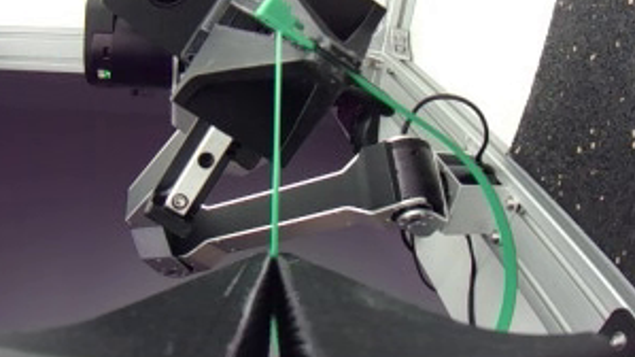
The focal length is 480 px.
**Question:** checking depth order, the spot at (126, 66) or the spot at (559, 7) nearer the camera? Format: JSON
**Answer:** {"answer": "spot at (126, 66)"}

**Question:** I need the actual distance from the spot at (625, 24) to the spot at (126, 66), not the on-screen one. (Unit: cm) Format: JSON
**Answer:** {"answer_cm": 36.9}

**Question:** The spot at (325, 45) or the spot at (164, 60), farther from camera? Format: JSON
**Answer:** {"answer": "spot at (164, 60)"}

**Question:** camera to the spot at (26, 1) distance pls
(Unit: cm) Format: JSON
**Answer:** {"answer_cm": 63.7}

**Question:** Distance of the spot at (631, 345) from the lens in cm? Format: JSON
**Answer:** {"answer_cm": 27.6}

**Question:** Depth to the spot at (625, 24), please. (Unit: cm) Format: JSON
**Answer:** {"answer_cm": 31.9}

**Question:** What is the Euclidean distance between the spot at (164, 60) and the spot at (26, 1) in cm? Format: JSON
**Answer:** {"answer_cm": 59.3}

